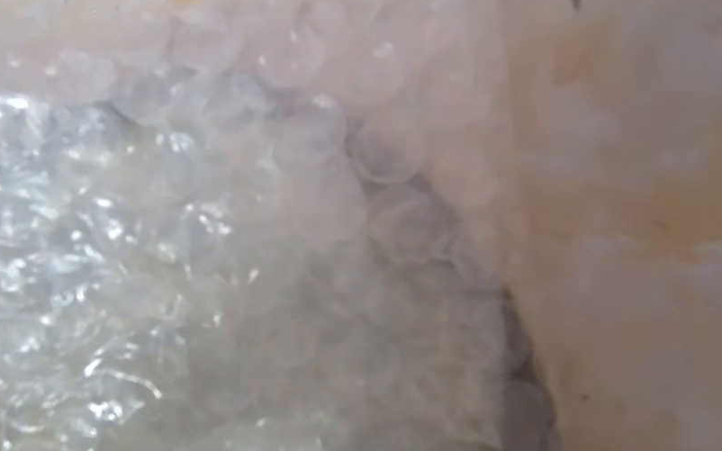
range to the spot at x=563, y=122 (m): 0.114
range to the spot at x=15, y=39 (m): 0.160
range to the spot at x=652, y=437 (m): 0.103
range to the spot at x=653, y=365 (m): 0.104
range to the spot at x=220, y=4 (m): 0.137
range to the spot at x=551, y=37 (m): 0.116
the spot at x=653, y=365 distance from the spot at x=652, y=437 (m): 0.011
dist the spot at x=563, y=122 to the spot at x=652, y=365 (m): 0.040
